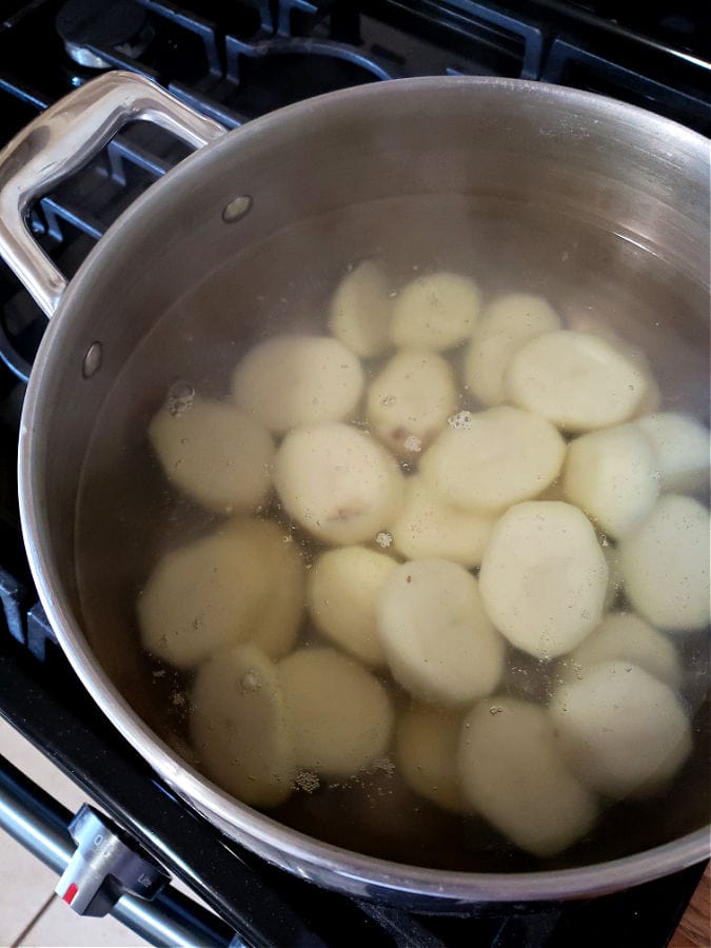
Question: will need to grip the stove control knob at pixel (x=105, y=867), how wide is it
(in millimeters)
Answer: 43

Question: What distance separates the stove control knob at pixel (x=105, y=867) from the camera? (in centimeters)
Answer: 57.9

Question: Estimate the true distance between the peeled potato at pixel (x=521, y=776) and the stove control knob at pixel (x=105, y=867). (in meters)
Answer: 0.180

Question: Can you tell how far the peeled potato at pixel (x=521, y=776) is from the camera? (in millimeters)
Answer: 593

